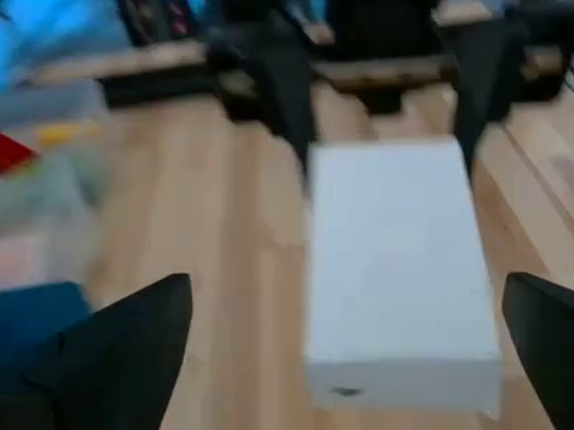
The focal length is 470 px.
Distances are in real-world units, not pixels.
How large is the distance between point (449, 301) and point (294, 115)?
110 millimetres

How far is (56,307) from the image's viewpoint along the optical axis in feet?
1.09

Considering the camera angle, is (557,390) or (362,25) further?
(362,25)

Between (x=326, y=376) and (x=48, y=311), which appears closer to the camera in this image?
(x=326, y=376)

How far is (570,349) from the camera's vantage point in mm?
82

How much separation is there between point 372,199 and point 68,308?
0.26 m

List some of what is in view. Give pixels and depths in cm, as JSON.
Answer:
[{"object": "box", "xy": [396, 275], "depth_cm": 15.2}]

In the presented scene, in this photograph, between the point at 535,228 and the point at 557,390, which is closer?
the point at 557,390

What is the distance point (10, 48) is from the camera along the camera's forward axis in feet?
10.44

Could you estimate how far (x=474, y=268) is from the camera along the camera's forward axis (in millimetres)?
149

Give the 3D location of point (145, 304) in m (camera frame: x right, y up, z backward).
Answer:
(-0.026, -0.017, -0.088)

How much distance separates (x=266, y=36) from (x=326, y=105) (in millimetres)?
345

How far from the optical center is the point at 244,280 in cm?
38.6

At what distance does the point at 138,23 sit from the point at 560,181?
7.569 ft

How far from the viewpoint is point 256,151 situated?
51.7 cm

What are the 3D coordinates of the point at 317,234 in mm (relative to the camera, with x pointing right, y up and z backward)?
(11, -7, -169)

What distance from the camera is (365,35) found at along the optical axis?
22.9 centimetres

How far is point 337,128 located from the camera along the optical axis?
526 mm
